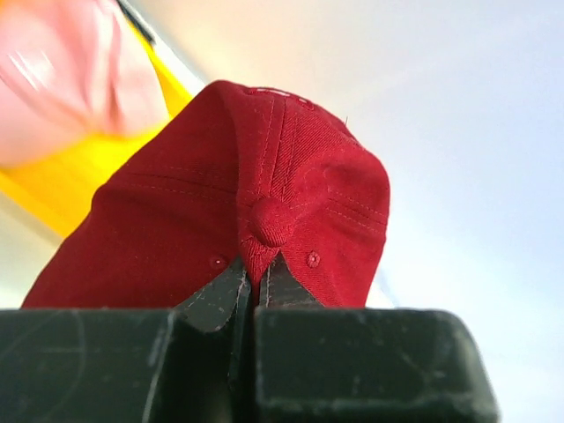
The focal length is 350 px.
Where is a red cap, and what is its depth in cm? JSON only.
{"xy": [256, 175], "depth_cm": 12.2}
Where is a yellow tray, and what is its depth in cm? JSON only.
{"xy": [55, 187], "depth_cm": 40.7}
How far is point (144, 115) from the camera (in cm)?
43.7
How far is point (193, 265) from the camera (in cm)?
13.6
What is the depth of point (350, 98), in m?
0.49
